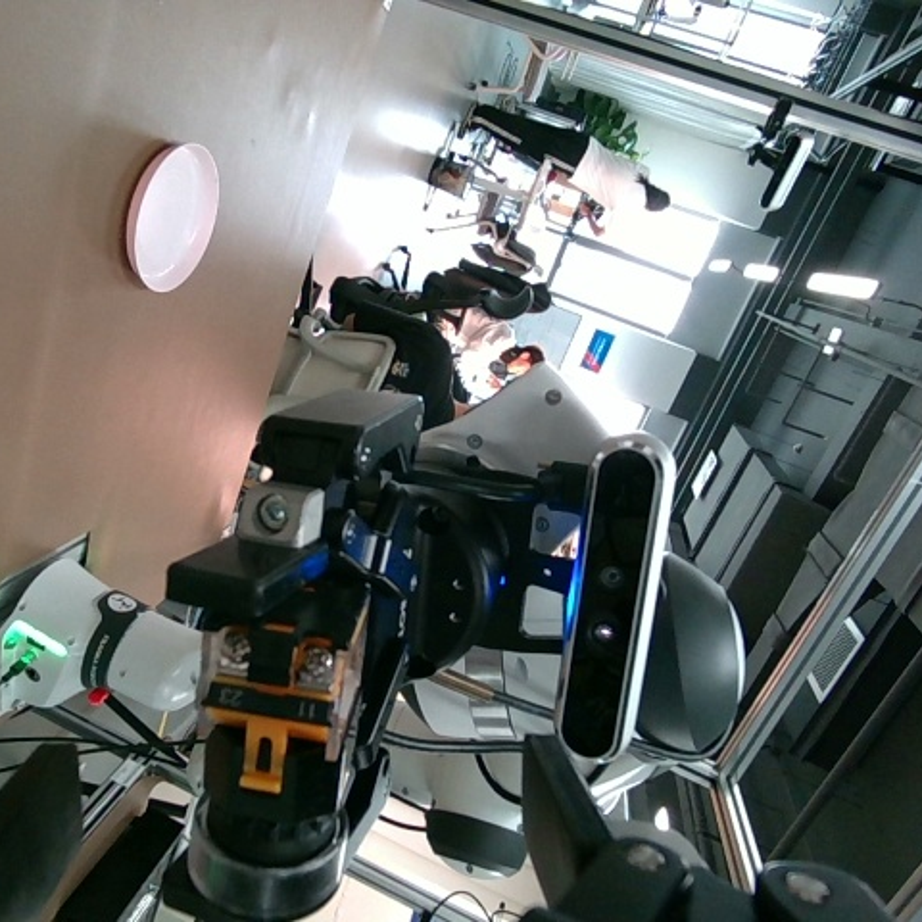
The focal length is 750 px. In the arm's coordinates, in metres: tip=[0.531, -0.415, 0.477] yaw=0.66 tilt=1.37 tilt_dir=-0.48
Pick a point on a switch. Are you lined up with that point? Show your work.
Switch: pixel (281, 721)
Spot straight below the gripper: (306, 750)
Error right in the image ≈ 0.003 m
Error up in the image ≈ 0.024 m
Image right, in the arm's axes = (cos(yaw), sin(yaw)) = (cos(0.66), sin(0.66)) = (0.790, 0.613)
Image up, in the arm's axes = (-sin(yaw), cos(yaw)) = (-0.613, 0.790)
Move = error right × image right + error up × image up = 0.003 × (0.790, 0.613) + 0.024 × (-0.613, 0.790) = (-0.012, 0.021) m
New position = tip + move = (0.531, -0.415) + (-0.012, 0.021) = (0.519, -0.394) m
Distance to move = √((-0.012)² + 0.021²) = 0.024 m
Lined up (within 0.02 m)? 0.024 ≥ 0.02, so no
